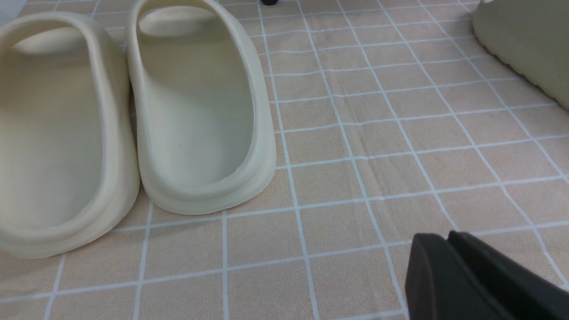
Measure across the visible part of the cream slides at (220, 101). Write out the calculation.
True span: about 9.4 cm
Edge pixels: (136, 111), (266, 96)
Span in pixels = sqrt((266 - 136)^2 + (111 - 96)^2) = 131 px
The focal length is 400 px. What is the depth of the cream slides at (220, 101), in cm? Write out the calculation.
Depth = focal length * true span / span in pixels = 400 * 9.4 / 131 = 28.7 cm
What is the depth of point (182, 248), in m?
0.247
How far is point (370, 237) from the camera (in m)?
0.251
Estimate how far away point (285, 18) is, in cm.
45.7
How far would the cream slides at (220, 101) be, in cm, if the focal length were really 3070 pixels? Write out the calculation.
Depth = focal length * true span / span in pixels = 3070 * 9.4 / 131 = 220.3 cm
